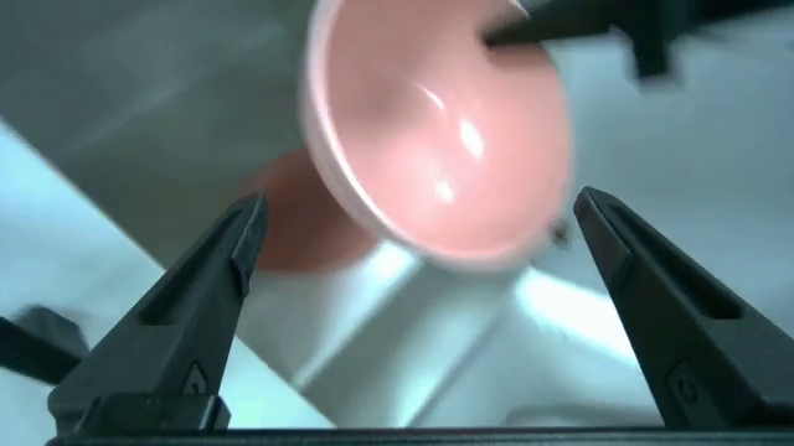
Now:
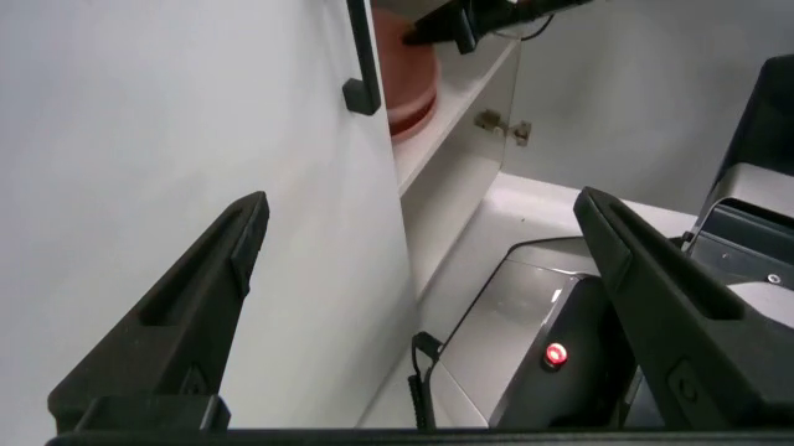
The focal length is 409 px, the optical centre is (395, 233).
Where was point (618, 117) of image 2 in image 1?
[693, 238]
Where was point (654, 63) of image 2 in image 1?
[756, 176]
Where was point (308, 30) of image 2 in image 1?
out of view
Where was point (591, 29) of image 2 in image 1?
[651, 119]
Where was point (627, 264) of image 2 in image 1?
on the gripper
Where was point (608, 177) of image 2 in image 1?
hidden
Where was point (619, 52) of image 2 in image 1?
[697, 155]
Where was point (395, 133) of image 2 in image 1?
[319, 269]
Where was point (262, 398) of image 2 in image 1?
out of view
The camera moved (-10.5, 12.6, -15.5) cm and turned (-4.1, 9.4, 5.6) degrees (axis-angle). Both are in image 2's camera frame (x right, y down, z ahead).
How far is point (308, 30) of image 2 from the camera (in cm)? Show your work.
Match in image 1: out of view, so can't triangulate
Depth ≈ 20.2 cm
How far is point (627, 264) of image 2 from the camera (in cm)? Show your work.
Match in image 1: it moves with the camera, so can't triangulate
Depth ≈ 10.3 cm
